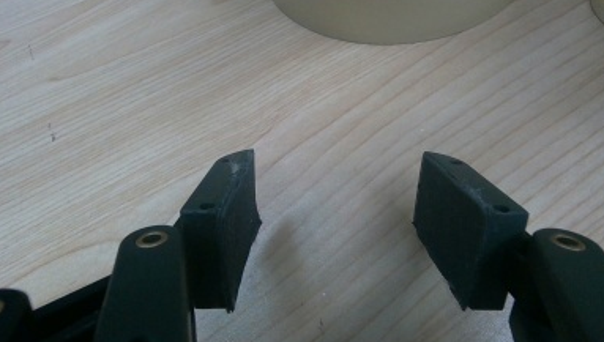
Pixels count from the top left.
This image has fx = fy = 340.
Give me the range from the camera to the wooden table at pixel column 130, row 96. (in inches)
Looks like 6.3 in.

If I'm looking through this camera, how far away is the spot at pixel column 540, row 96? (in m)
Roughly 0.127 m from the viewpoint.

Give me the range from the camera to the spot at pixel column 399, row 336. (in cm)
Depth: 9.8 cm.

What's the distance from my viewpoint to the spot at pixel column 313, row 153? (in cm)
The spot at pixel column 313, row 153 sits about 13.0 cm away.

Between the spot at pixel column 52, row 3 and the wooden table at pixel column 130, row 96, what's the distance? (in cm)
Looks like 10.9 cm.

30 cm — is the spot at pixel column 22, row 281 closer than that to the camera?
Yes

